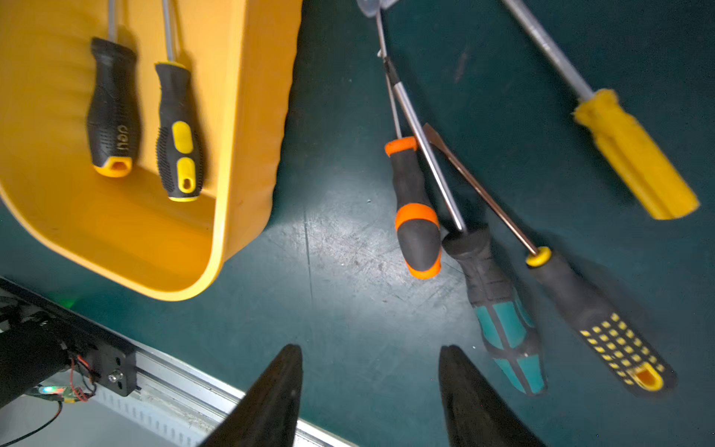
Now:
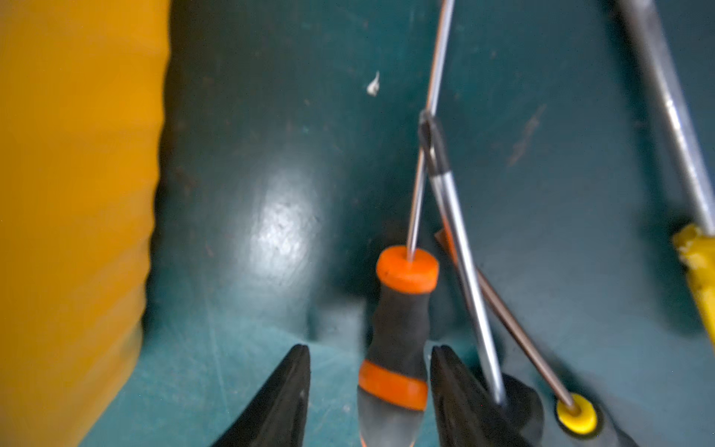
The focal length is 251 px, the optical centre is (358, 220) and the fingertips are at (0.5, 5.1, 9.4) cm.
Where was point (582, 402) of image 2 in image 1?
[543, 249]
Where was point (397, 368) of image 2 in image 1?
[406, 199]
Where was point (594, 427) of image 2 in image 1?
[546, 259]
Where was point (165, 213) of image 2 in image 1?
[287, 133]
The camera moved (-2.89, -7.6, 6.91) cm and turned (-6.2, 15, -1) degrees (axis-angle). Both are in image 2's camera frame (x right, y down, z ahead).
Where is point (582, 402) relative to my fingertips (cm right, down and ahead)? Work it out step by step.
Match in image 1: (543, 249)
Lens distortion: small
Corrected for the turn = (543, 249) rotated by (6.2, -15, 1) degrees = (455, 222)
Shift in y = 222 - 402 = -180 px
Pixels from centre = 222 - 220 = 2 px
Depth = (focal length * move down - pixels from centre * move ahead) / shift = (251 * (-7.6) - 2 * 6.91) / (-180) = (-1907.6 - 13.82) / (-180) = -1921.42 / (-180) = 10.7 cm
Right of the camera ≈ 9.6 cm
Down from the camera ≈ 7.3 cm
From the fingertips = (right, down, depth) - fingertips = (9.6, 7.3, 10.7) - (0.5, 5.1, 9.4) = (9.1, 2.2, 1.3) cm
Would the fingertips close on that exact spot? no
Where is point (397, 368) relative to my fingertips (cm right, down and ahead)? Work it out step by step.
Match in image 1: (406, 199)
Lens distortion: small
Corrected for the turn = (406, 199) rotated by (6.2, -15, 1) degrees = (340, 172)
Shift in y = 172 - 368 = -196 px
Pixels from centre = 172 - 220 = -48 px
Depth = (focal length * move down - pixels from centre * move ahead) / shift = (251 * (-7.6) - (-48) * 6.91) / (-196) = (-1907.6 - (-331.68)) / (-196) = -1575.92 / (-196) = 8.0 cm
Right of the camera ≈ 1.3 cm
Down from the camera ≈ 4.4 cm
From the fingertips = (right, down, depth) - fingertips = (1.3, 4.4, 8.0) - (0.5, 5.1, 9.4) = (0.8, -0.7, -1.4) cm
Would the fingertips close on that exact spot? maybe
